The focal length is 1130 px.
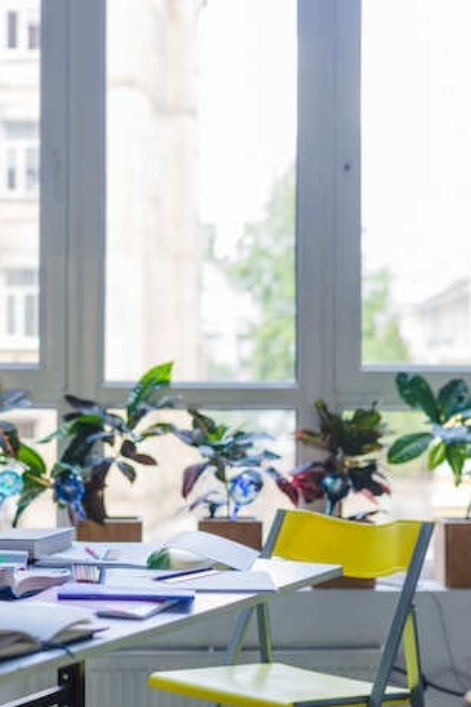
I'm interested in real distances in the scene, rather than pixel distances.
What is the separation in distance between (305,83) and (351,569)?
69.0 inches

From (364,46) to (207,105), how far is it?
563mm

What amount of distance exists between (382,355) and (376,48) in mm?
1033

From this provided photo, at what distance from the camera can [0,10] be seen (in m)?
3.79

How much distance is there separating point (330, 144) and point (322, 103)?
135mm

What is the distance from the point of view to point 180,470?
3.81 metres

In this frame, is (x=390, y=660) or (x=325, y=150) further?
(x=325, y=150)

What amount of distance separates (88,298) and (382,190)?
1.06 metres

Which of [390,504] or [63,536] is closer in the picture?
[63,536]

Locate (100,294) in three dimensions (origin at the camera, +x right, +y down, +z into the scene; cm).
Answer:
(-45, -19, 377)

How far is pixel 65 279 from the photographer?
375 cm

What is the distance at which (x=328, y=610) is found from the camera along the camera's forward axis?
347cm

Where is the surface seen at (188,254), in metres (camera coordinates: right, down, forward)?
(-0.16, -0.33, 3.83)

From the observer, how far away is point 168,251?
382cm

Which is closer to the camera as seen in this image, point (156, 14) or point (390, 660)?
point (390, 660)

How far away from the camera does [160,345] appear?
3818 millimetres

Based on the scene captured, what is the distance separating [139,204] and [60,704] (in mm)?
2137

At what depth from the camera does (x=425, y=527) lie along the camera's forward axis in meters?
2.60

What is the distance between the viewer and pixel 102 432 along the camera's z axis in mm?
3459

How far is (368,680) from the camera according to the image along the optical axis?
11.0 feet

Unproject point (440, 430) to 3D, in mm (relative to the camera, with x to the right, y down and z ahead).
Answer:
(621, 233, 3436)
